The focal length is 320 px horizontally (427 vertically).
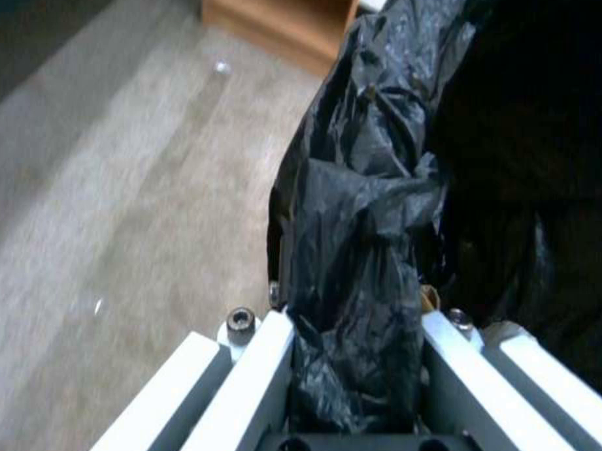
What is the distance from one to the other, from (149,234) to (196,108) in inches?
11.11

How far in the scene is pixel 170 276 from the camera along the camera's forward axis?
520 millimetres

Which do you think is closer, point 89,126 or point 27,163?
point 27,163

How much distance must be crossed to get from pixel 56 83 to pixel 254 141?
414 millimetres

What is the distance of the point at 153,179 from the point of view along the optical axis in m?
0.601

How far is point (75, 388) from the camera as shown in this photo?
1.339 feet

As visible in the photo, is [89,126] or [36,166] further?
[89,126]

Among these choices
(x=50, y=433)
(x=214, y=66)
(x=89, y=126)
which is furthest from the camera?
(x=214, y=66)

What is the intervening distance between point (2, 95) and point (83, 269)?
0.351 meters

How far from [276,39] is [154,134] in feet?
1.361

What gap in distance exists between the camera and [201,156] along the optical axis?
26.09 inches

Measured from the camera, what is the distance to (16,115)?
58.6cm

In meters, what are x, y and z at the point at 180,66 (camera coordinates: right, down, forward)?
(-0.298, -0.293, 0.783)

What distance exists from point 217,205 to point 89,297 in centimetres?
23.8

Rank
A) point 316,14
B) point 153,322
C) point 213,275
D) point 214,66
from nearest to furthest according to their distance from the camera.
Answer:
point 153,322 → point 213,275 → point 214,66 → point 316,14

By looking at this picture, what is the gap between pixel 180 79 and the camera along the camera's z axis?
761mm

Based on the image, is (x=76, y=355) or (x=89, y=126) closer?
(x=76, y=355)

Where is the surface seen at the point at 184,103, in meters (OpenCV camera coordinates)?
(-0.265, -0.208, 0.725)

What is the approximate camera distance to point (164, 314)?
1.596 ft

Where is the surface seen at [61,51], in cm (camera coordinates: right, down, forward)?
(-53.1, -28.8, 69.8)

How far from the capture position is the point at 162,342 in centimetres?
46.7

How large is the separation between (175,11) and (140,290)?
0.668 meters

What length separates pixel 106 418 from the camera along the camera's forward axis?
40.1 centimetres
